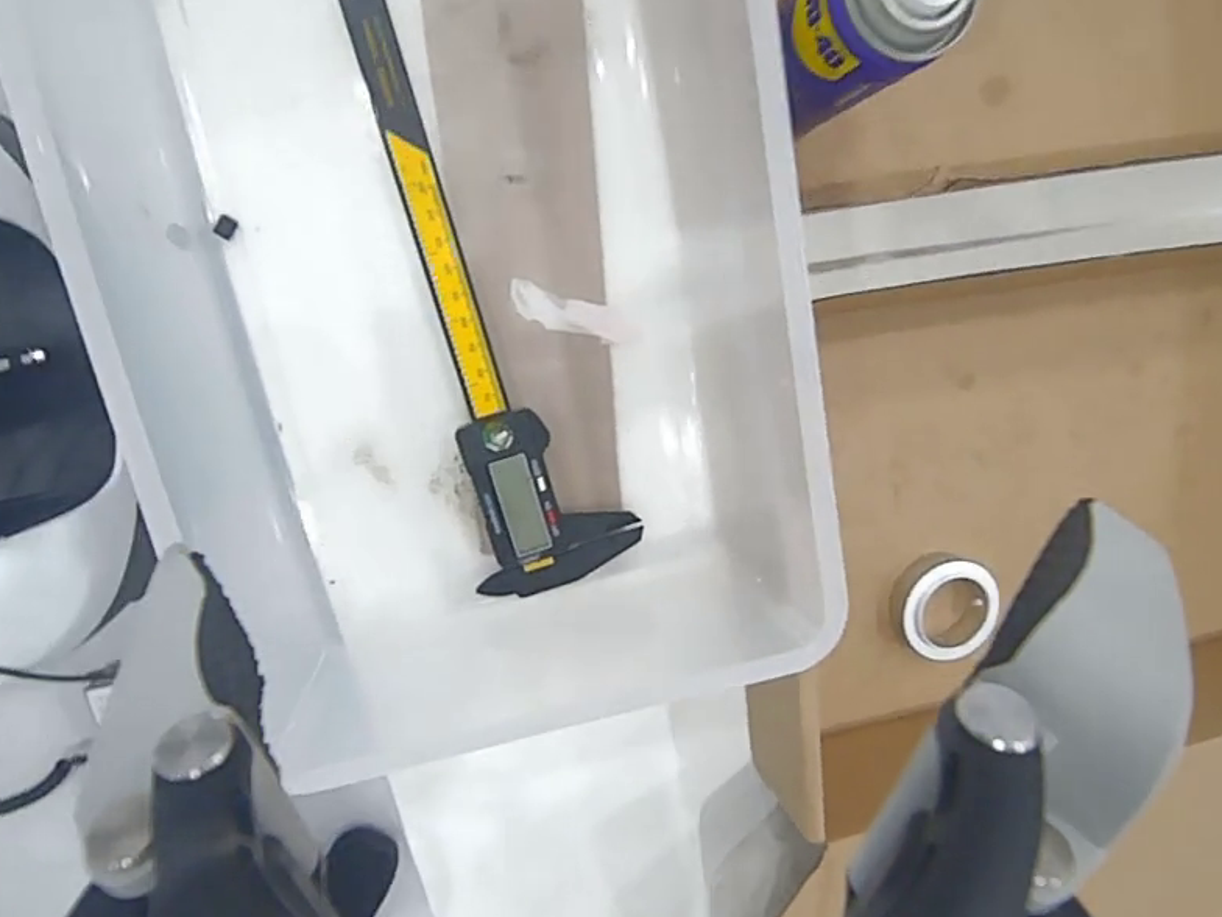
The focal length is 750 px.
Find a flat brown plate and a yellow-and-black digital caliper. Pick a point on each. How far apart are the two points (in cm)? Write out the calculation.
Flat brown plate: at (540, 180), depth ≈ 28.4 cm
Yellow-and-black digital caliper: at (445, 236), depth ≈ 27.6 cm
Gap across the image ≈ 4.2 cm
Depth gap = 28.4 - 27.6 = 0.8 cm
Straight-line distance = √(gap across the image² + depth gap²) = √(4.2² + 0.8²) = 4.3 cm
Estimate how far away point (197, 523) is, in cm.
21.8
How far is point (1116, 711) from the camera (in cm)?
8.2
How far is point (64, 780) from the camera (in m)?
0.990
